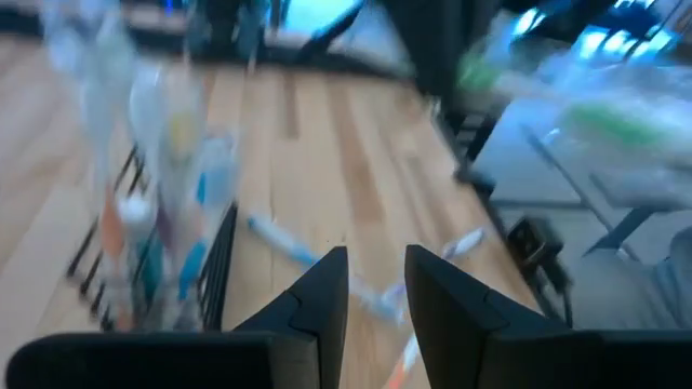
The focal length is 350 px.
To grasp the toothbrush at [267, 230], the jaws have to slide left.
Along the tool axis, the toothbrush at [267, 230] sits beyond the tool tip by twenty-three centimetres.
